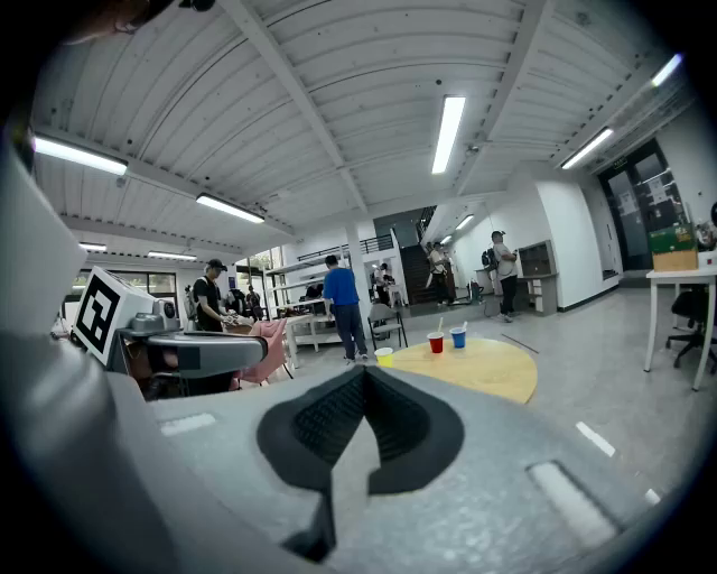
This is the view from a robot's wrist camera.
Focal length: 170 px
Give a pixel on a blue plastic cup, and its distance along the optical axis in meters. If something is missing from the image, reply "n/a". 457,338, 0.70 metres
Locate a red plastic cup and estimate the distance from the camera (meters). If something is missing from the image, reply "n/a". 436,343, 0.71 metres
